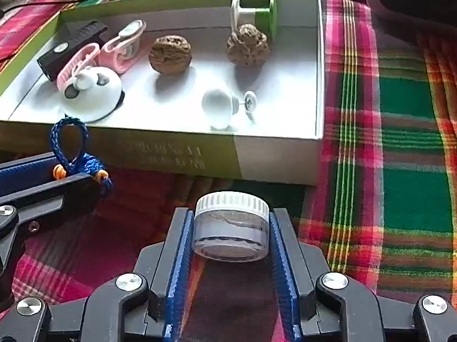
Q1. Quick one: in the image, is the walnut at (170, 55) down or up from the jar? Format: JSON
A1. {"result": "up"}

Q2. The walnut stays put; to reach it, must the jar move farther from the camera or closer to it? Format: JSON
A2. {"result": "farther"}

Q3. Is the walnut thinner than 0.053 metres in width? Format: JSON
A3. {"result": true}

